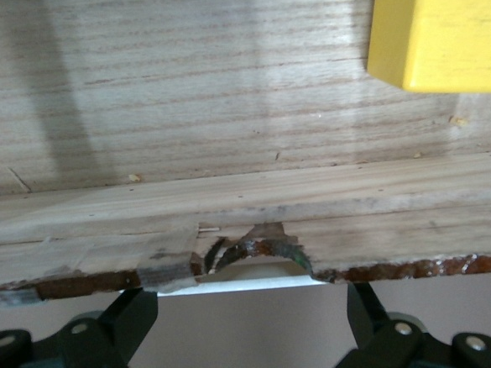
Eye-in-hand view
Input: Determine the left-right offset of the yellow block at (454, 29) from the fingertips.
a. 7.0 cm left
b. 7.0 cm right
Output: b
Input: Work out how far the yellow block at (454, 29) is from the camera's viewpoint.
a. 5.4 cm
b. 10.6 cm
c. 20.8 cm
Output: b
